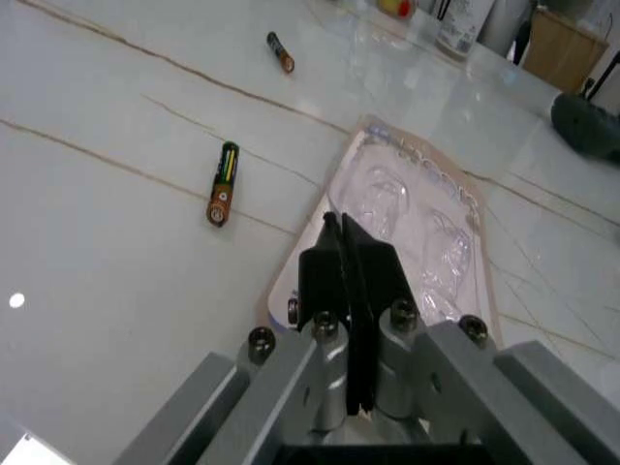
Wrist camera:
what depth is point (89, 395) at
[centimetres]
10.1 centimetres
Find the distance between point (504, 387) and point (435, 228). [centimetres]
14.9 centimetres
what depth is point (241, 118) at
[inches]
8.6 inches
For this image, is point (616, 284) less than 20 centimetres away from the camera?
no
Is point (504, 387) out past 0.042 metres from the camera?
yes
